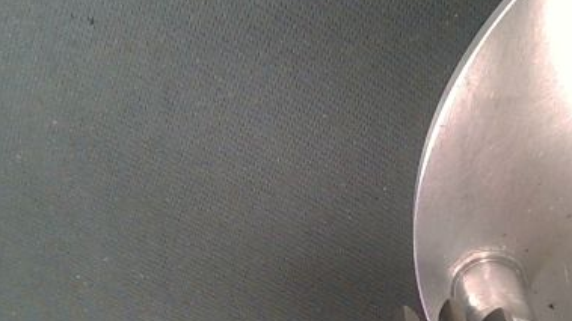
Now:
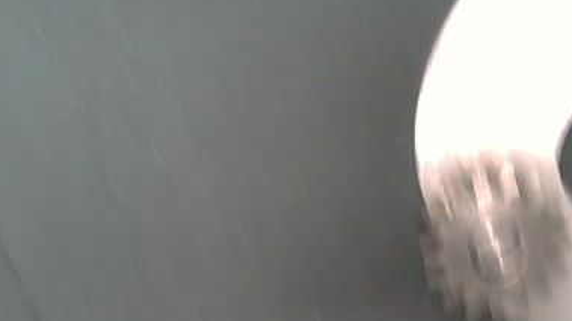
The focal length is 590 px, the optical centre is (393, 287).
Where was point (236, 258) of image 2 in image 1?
[118, 301]
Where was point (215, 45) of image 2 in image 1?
out of view
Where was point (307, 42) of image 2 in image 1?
[234, 12]
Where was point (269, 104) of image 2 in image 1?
[171, 98]
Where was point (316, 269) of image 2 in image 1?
out of view
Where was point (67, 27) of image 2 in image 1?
out of view
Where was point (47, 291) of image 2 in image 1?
out of view
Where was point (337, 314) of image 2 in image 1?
out of view
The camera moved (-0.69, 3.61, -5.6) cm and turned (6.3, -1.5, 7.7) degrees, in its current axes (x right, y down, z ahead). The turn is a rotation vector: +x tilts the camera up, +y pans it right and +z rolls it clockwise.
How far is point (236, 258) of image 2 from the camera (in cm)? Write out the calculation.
In image 1: (118, 301)
Lens distortion: small
Corrected for the turn = (118, 301) rotated by (-6.3, 1.5, -7.7) degrees = (142, 401)
Parallax in y = 401 - 258 = 143 px
Pixels from centre = 401 - 287 = 114 px
Depth = (focal length * move down - pixels from centre * move ahead) / parallax = (590 * 3.61 - 114 * (-5.6)) / 143 = (2129.9 - (-638.4)) / 143 = 2768.3 / 143 = 19.4 cm
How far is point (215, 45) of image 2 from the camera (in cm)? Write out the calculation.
In image 1: out of view, so can't triangulate
Depth by eye ≈ 16.7 cm
